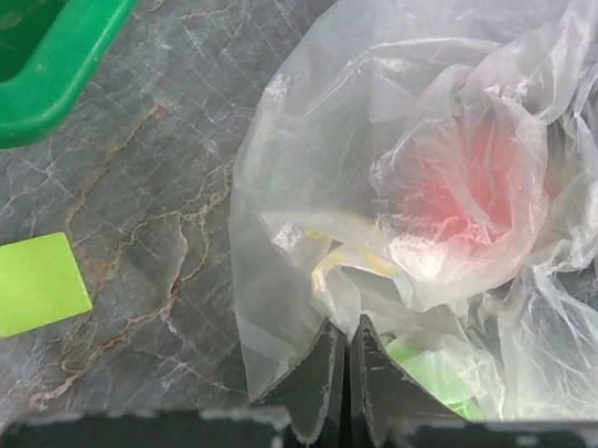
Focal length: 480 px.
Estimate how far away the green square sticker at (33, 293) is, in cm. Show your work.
Real size ≈ 2.4 cm
Endpoints: (17, 243), (44, 324)
Size in the image = √((44 − 17)² + (324 − 243)²) = 85 px
Distance = focal length × real size ÷ size in the image = 480 × 2.4 ÷ 85 = 13.6 cm
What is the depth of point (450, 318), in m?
0.185
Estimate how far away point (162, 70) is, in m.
0.184
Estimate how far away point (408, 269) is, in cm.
18.0
